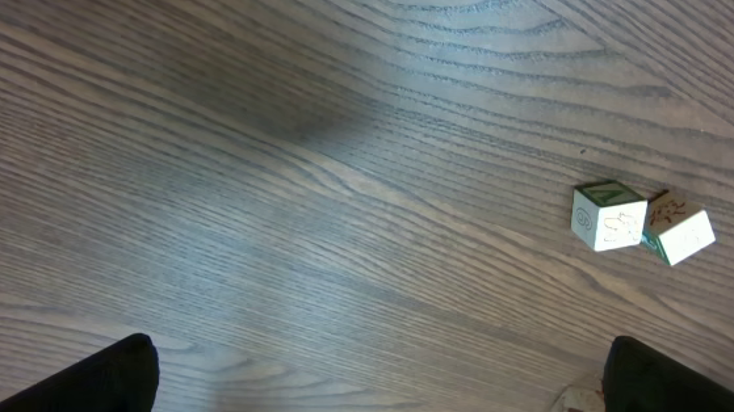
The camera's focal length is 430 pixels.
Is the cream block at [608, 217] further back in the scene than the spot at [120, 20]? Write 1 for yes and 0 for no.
1
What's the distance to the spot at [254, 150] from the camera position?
23.8 centimetres
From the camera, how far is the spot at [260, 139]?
23.5 centimetres
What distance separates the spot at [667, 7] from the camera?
22.6 centimetres
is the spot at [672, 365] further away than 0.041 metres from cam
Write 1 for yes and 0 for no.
1
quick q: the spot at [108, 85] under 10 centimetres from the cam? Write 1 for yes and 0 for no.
0
